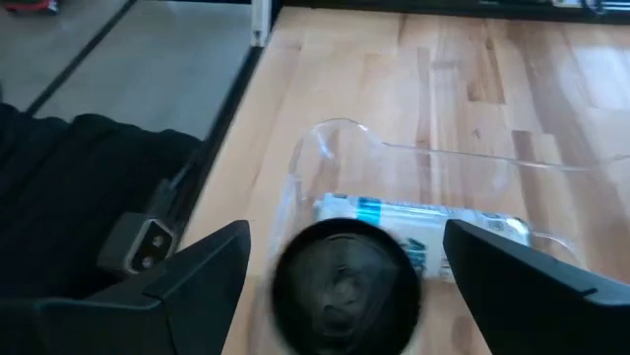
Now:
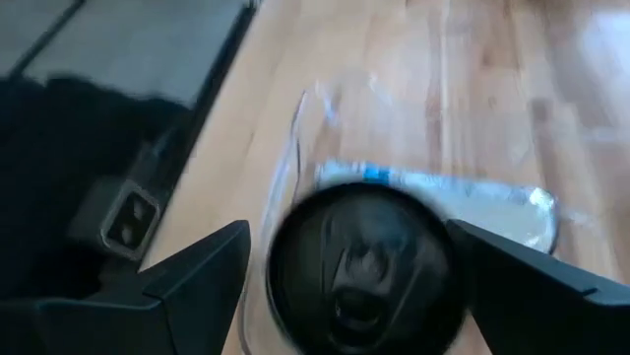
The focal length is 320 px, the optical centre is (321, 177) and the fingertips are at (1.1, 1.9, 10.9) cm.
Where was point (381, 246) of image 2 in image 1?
[358, 275]
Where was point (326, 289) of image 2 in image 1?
[315, 308]
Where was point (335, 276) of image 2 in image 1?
[322, 298]
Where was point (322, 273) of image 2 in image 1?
[313, 295]
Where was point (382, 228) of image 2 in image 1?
[360, 260]
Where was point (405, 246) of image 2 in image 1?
[376, 275]
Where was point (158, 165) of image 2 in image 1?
[175, 198]
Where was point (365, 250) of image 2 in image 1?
[344, 278]
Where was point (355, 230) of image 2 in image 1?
[339, 261]
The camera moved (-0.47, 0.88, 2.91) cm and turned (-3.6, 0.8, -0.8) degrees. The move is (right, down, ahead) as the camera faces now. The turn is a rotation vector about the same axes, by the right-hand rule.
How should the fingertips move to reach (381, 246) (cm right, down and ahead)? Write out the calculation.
In image 1: (358, 275)
Lens distortion: small
Without the rotation = (358, 275) rotated by (3.6, -0.8, 0.8) degrees = (352, 254)
Disparity in x = 352 - 381 = -29 px
Pixels from centre = 352 - 321 = 31 px
Depth = (focal length * move right - pixels from centre * move ahead) / disparity = (320 * (-0.47) - 31 * 2.91) / (-29) = (-150.4 - 90.21) / (-29) = -240.61 / (-29) = 8.3 cm
Right of the camera = (x - centre x) * depth / focal length = (381 - 321) * 8.3 / 320 = 1.6 cm
Down from the camera = (y - centre y) * depth / focal length = (246 - 177) * 8.3 / 320 = 1.8 cm
From the fingertips = (right, down, depth) - fingertips = (1.6, 1.8, 8.3) - (1.1, 1.9, 10.9) = (0.5, -0.1, -2.6) cm
If I closed now, would that point be between the fingertips? yes
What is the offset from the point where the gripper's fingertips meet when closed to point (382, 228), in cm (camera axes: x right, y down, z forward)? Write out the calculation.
In image 1: (360, 260)
Lens distortion: small
Without the rotation = (360, 260) rotated by (3.6, -0.8, 0.8) degrees = (354, 239)
Disparity in x = 354 - 382 = -28 px
Pixels from centre = 354 - 321 = 33 px
Depth = (focal length * move right - pixels from centre * move ahead) / disparity = (320 * (-0.47) - 33 * 2.91) / (-28) = (-150.4 - 96.03) / (-28) = -246.43 / (-28) = 8.8 cm
Right of the camera = (x - centre x) * depth / focal length = (382 - 321) * 8.8 / 320 = 1.7 cm
Down from the camera = (y - centre y) * depth / focal length = (228 - 177) * 8.8 / 320 = 1.4 cm
From the fingertips = (right, down, depth) - fingertips = (1.7, 1.4, 8.8) - (1.1, 1.9, 10.9) = (0.6, -0.5, -2.1) cm
If I closed now, would that point be between the fingertips? maybe
